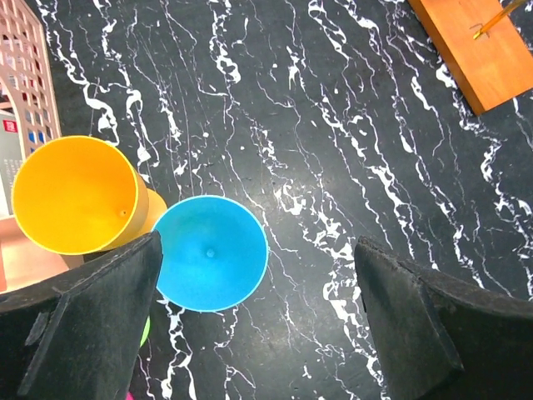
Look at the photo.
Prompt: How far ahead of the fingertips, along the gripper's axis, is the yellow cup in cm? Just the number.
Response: 10.9

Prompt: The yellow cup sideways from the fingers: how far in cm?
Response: 16.3 left

